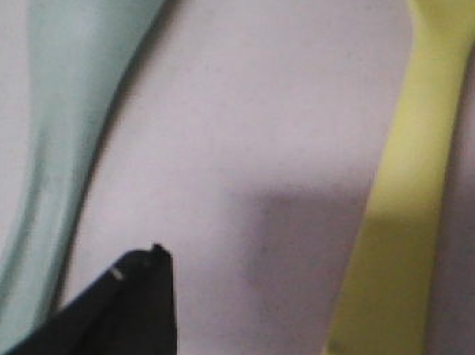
Prompt: Toward which side of the frame must the teal spoon seen at x=89, y=70 be moved to get to the fork seen at x=433, y=113? Say left or right. Return JSON.
Response: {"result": "right"}

Prompt: Should the gripper go down or up in the frame to narrow its gap to the fork seen at x=433, y=113? Return JSON.
Response: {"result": "up"}

